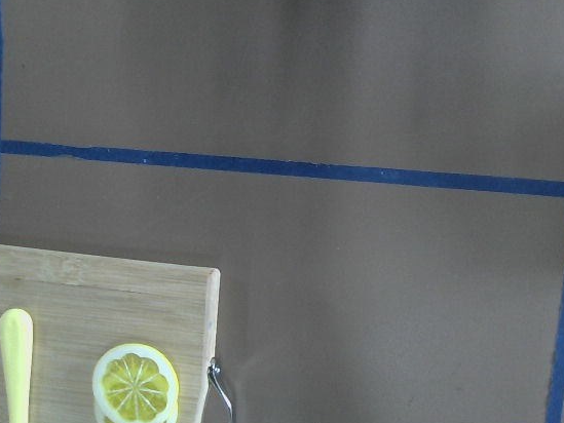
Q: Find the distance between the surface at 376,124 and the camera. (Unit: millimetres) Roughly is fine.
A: about 306 millimetres
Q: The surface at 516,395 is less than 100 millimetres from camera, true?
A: no
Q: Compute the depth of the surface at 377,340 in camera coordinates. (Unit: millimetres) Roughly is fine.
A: about 322 millimetres
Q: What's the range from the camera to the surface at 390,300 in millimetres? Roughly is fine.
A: about 318 millimetres
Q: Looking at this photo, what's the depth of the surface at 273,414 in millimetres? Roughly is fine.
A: about 337 millimetres
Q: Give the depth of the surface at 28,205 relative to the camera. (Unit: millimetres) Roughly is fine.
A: about 347 millimetres
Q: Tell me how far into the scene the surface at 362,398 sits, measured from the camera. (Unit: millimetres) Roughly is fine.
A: about 328 millimetres
